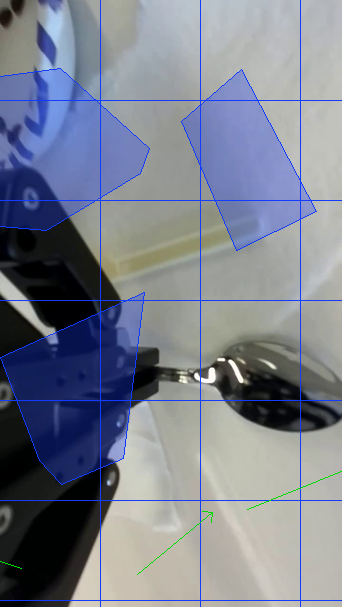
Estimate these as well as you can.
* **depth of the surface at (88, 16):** 176 millimeters
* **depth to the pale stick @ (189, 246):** 160 millimeters
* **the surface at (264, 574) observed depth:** 164 millimeters
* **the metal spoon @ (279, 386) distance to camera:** 135 millimeters
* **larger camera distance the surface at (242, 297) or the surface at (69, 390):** the surface at (242, 297)
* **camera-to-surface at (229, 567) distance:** 178 millimeters
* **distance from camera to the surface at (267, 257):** 138 millimeters
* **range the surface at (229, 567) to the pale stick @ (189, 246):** 163 millimeters
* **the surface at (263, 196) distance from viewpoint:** 135 millimeters
